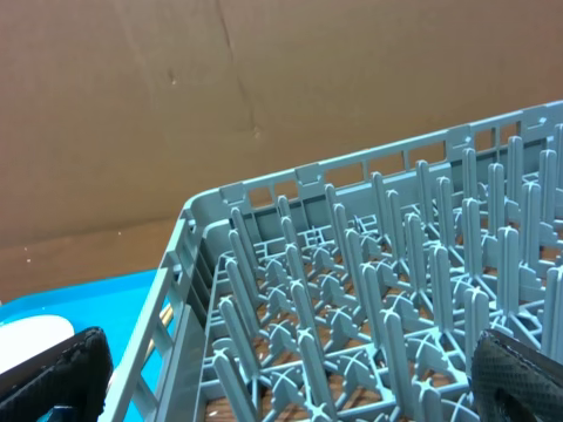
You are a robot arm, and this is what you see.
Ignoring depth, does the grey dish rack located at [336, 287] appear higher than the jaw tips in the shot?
Yes.

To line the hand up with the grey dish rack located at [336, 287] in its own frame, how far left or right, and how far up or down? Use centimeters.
4.3 cm right / 14.9 cm down.

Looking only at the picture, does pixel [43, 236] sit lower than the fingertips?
No.

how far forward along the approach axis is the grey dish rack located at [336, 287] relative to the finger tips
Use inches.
9.0 in.

